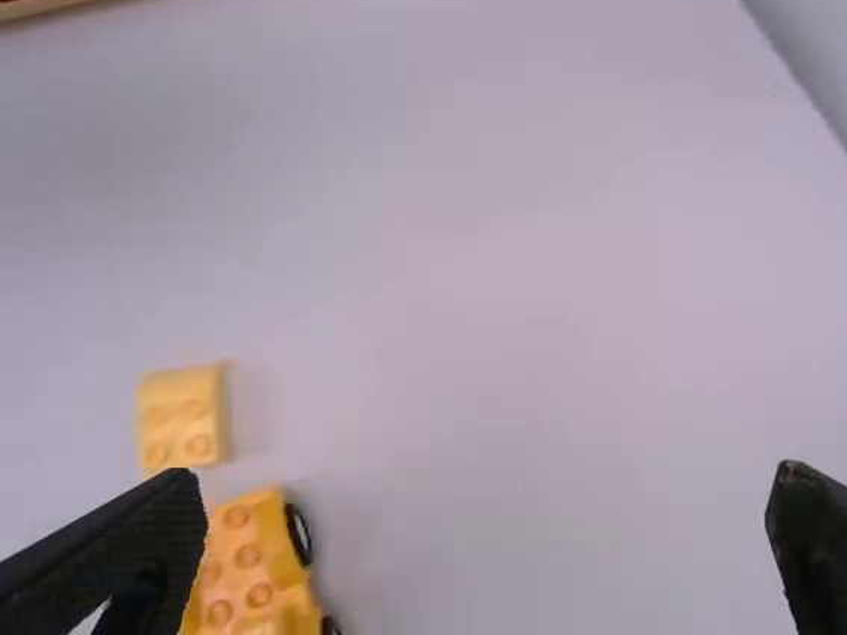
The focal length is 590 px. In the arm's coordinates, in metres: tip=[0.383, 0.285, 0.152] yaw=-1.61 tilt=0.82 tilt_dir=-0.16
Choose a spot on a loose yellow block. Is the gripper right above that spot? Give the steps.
Loose yellow block: at (181, 416)
Where the gripper would land: (435, 502)
Error right in the picture ≈ -0.110 m
Error up in the picture ≈ 0.036 m
Picture right, in the arm's axes = (cos(yaw), sin(yaw)) = (cos(-1.61), sin(-1.61)) = (-0.039, -0.999)
Picture up, in the arm's axes = (-sin(yaw), cos(yaw)) = (0.999, -0.039)
Move = error right * picture right + error up * picture up = -0.110 * (-0.039, -0.999) + 0.036 * (0.999, -0.039) = (0.040, 0.108) m
Goal = tip + move = (0.383, 0.285) + (0.040, 0.108) = (0.423, 0.393) m
Length of the move = sqrt(0.040^2 + 0.108^2) = 0.115 m
Lined up (within 0.02 m)? 0.115 >= 0.02, so no
